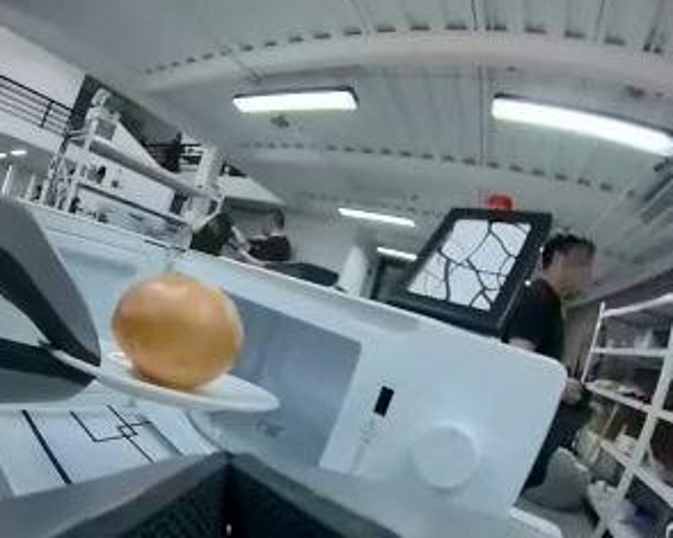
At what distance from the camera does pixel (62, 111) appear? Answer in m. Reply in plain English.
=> Its depth is about 3.19m.
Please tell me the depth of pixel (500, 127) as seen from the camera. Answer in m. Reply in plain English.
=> It's roughly 2.95m from the lens.
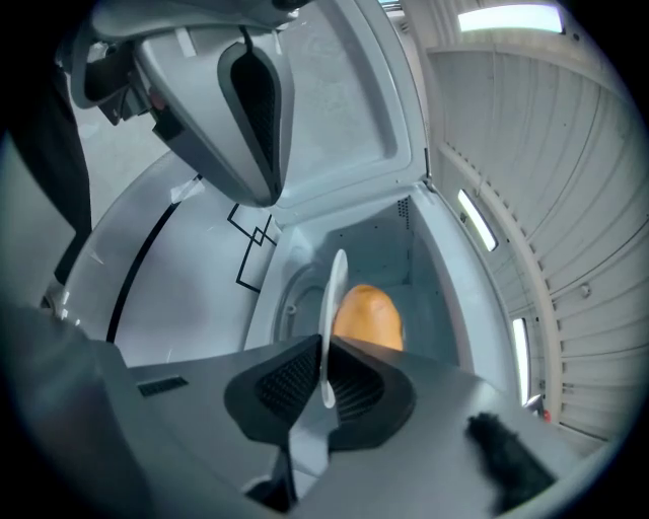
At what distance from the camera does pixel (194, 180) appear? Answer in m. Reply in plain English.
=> Its depth is about 0.14m.
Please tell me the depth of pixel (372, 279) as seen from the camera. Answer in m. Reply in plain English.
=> It's roughly 0.38m from the lens.
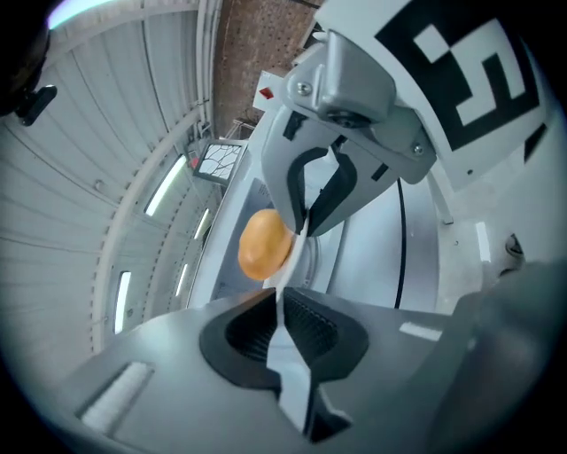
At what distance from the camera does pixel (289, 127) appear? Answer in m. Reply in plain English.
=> Its depth is about 0.07m.
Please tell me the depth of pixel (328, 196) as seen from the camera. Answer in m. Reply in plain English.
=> It's roughly 0.11m from the lens.
